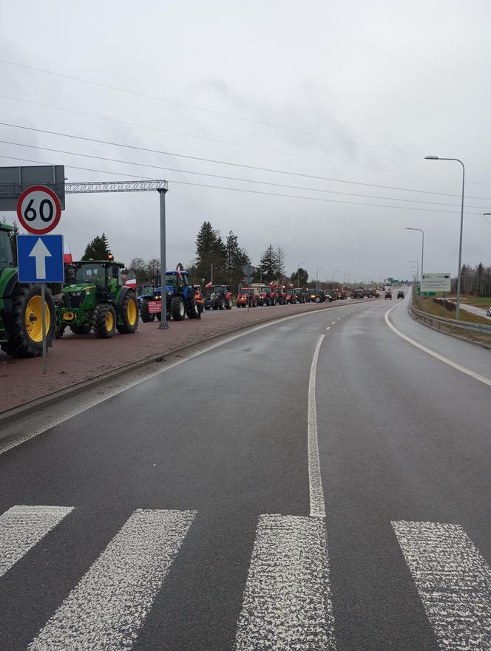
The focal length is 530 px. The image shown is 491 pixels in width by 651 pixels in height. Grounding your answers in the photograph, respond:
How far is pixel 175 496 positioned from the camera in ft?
14.2

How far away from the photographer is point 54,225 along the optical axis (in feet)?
30.7

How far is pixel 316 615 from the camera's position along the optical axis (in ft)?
8.93

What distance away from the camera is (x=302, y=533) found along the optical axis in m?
3.66

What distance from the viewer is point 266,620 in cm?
268

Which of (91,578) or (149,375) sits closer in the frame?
(91,578)

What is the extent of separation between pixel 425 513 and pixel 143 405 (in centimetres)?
471

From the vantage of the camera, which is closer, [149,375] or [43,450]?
[43,450]

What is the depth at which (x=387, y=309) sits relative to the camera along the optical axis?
186ft

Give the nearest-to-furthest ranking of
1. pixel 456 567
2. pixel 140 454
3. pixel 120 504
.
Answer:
pixel 456 567
pixel 120 504
pixel 140 454

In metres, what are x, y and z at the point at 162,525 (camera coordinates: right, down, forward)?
(-0.59, 1.42, 3.79)

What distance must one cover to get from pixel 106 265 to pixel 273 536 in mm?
15008

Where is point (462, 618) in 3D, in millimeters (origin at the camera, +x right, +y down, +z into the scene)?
(1101, 1485, 2705)

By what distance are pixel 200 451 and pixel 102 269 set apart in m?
13.0

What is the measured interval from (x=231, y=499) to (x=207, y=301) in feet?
142

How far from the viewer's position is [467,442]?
587 cm

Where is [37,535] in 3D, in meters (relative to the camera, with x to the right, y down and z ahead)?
(-1.43, 1.44, 3.65)

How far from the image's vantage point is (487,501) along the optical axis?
4.24 meters

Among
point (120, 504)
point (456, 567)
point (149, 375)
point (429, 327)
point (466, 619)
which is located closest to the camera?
point (466, 619)

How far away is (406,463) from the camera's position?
517 centimetres

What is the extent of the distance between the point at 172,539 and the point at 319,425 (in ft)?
11.2

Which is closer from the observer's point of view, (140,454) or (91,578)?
(91,578)

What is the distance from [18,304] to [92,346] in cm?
337
